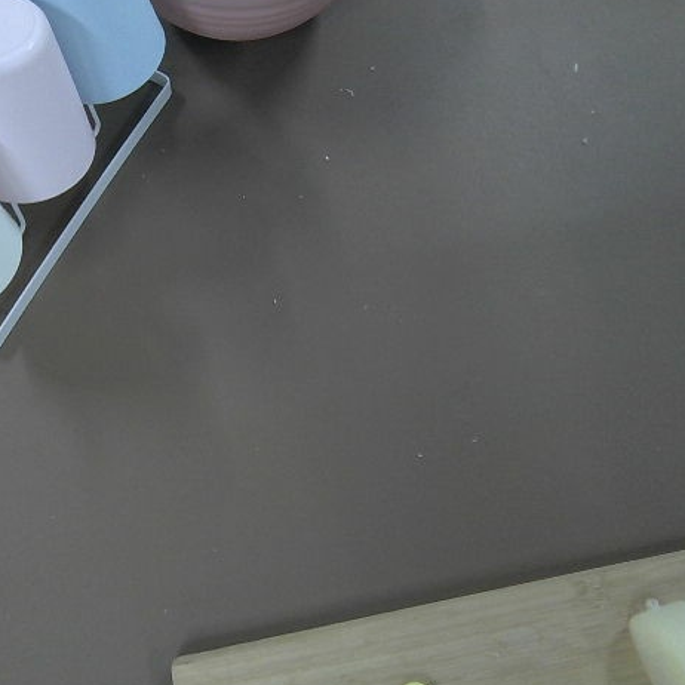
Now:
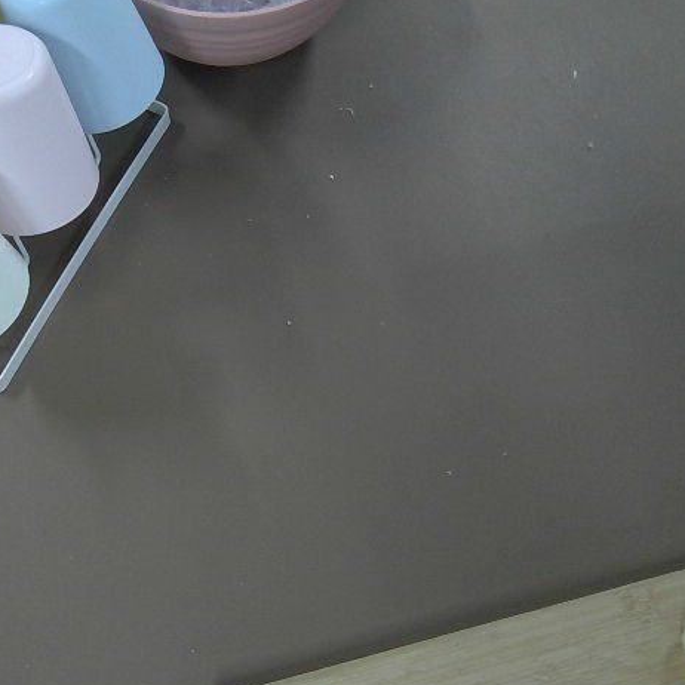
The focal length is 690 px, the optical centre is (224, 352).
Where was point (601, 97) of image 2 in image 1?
[600, 92]
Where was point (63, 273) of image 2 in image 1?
[58, 240]
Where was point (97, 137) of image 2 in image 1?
[97, 107]
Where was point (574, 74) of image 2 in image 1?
[575, 68]
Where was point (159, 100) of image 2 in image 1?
[161, 70]
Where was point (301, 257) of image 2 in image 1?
[292, 237]
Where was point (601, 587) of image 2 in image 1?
[558, 572]
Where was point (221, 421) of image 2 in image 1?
[204, 393]
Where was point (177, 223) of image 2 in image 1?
[172, 196]
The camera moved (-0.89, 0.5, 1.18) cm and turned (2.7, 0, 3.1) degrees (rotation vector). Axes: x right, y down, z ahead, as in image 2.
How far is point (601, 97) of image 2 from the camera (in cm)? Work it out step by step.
Match in image 1: (600, 92)
Lens distortion: small
With the camera's turn undone = (600, 92) rotated by (-2.7, 0, -3.1) degrees = (580, 109)
Parallax in x = 580 - 601 = -21 px
Pixels from centre = 580 - 224 = 356 px
Depth = (focal length * move right - pixels from centre * move ahead) / parallax = (690 * (-0.89) - 356 * 1.18) / (-21) = (-614.1 - 420.08) / (-21) = -1034.18 / (-21) = 49.2 cm
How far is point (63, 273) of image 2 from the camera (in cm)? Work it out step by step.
Match in image 1: (58, 240)
Lens distortion: small
With the camera's turn undone = (58, 240) rotated by (-2.7, 0, -3.1) degrees = (54, 282)
Parallax in x = 54 - 63 = -9 px, too small to triangulate
Depth ~ 44.5 cm
